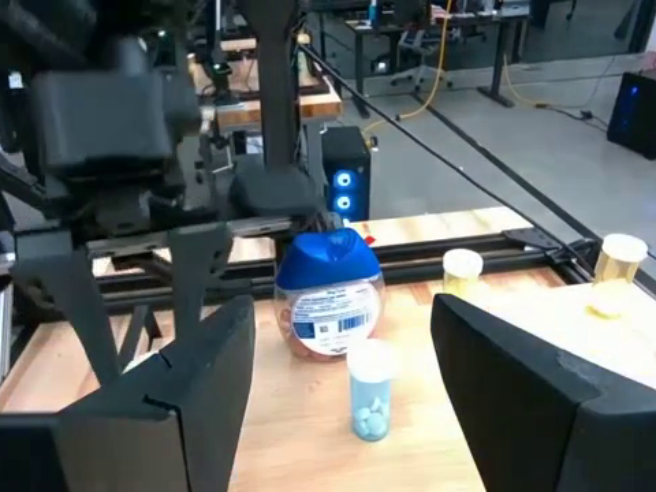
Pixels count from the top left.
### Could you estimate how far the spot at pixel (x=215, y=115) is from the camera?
1450 millimeters

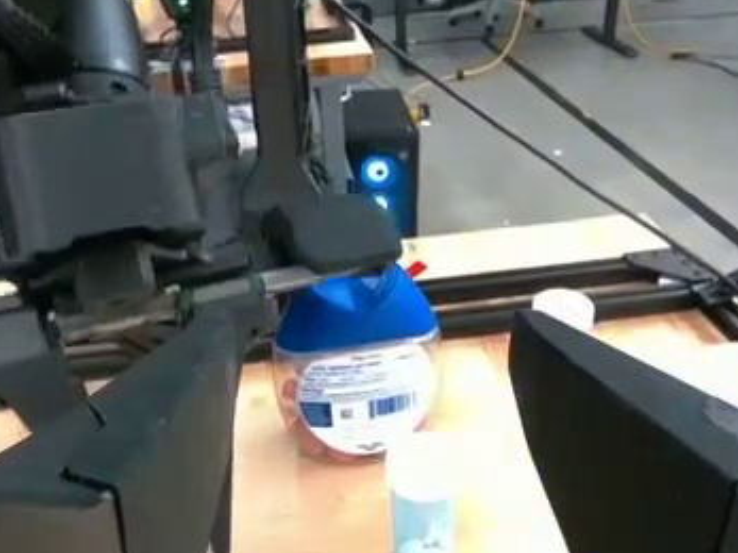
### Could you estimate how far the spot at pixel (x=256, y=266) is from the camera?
240 millimeters

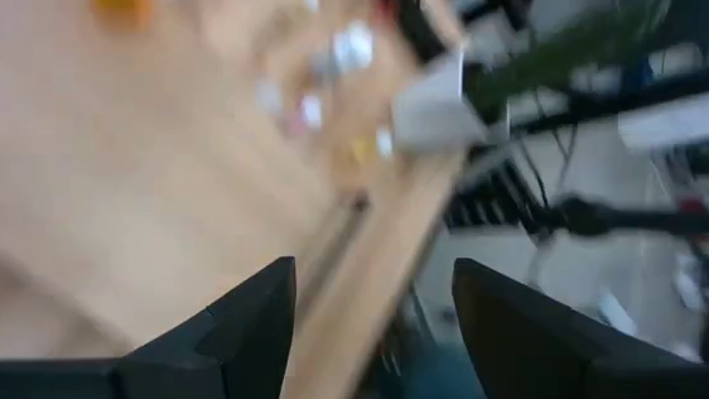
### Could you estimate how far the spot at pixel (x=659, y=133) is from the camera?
3782 millimeters

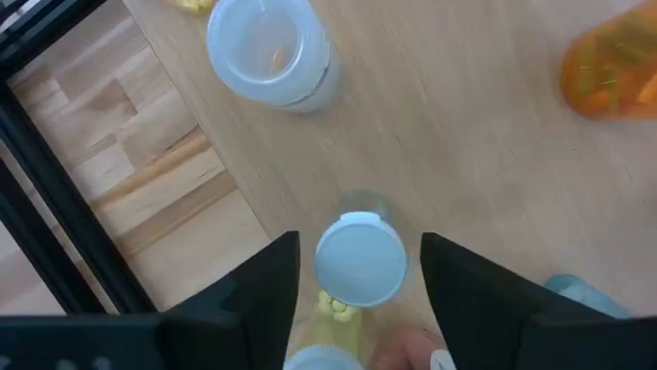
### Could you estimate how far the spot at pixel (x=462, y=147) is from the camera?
147 millimeters

